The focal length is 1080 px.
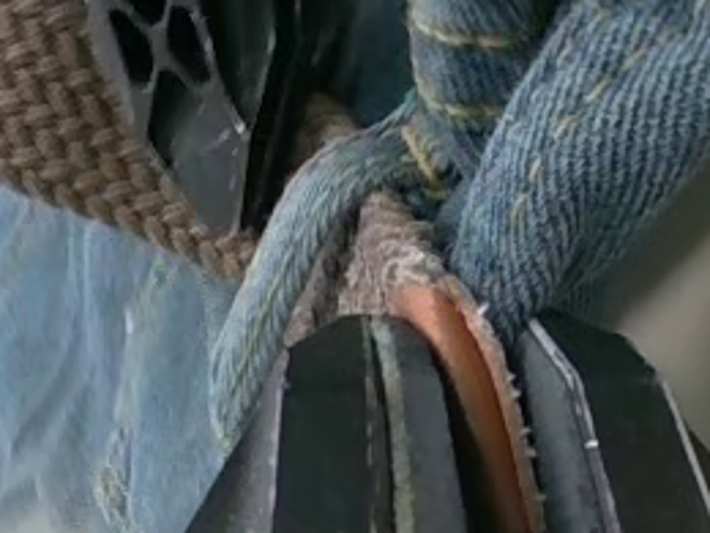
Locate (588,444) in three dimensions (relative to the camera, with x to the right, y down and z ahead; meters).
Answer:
(0.015, 0.012, 0.070)

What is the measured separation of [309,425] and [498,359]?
1.8 cm

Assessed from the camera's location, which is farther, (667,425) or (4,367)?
(4,367)

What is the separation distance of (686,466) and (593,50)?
3.9cm

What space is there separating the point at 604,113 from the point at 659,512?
3.7 cm

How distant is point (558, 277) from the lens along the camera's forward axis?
9.1 centimetres

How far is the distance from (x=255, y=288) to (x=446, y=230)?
0.035 meters

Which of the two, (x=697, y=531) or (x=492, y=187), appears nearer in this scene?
(x=697, y=531)

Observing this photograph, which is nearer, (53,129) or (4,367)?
(53,129)

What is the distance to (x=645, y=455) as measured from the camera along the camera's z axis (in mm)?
69

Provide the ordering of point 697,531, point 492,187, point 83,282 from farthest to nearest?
1. point 83,282
2. point 492,187
3. point 697,531

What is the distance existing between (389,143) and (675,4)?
39 millimetres

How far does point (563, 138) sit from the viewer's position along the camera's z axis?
90 mm

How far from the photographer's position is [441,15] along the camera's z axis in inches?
4.16

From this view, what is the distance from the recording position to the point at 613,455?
2.70 inches

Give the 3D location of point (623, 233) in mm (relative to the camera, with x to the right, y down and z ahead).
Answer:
(24, -3, 93)

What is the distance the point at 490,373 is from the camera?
0.267ft

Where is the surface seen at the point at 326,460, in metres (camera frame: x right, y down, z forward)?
(-0.002, 0.012, 0.069)

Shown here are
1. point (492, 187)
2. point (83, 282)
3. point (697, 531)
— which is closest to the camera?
point (697, 531)

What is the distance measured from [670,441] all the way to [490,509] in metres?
0.013

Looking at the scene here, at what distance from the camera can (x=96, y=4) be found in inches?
5.68

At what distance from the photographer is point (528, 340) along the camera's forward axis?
0.086 m

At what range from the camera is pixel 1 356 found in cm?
27.9
